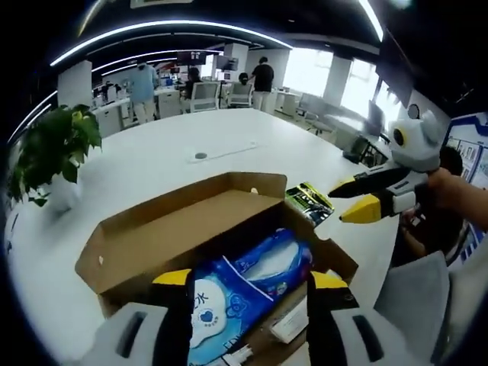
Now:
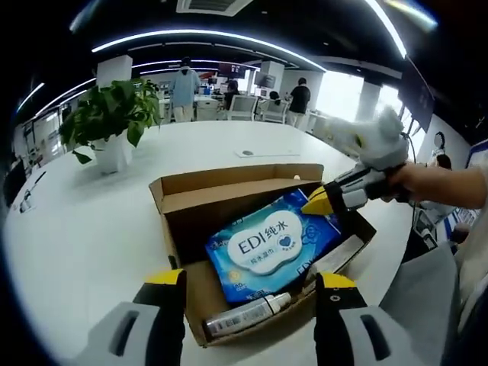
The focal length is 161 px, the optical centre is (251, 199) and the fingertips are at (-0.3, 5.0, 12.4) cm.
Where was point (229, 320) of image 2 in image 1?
out of view
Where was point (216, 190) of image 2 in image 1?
[161, 224]
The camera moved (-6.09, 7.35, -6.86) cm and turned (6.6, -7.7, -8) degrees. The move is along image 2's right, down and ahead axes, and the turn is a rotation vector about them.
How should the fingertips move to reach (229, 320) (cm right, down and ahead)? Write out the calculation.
Same point in image 1: out of view, so can't triangulate
Depth ≈ 14.0 cm
Right of the camera ≈ -2.4 cm
Down from the camera ≈ 13.5 cm
Offset = (right, down, depth) - fingertips = (-2.4, 13.5, 14.0) - (-0.3, 5.0, 12.4) = (-2.1, 8.5, 1.6) cm
Between the fingers? no
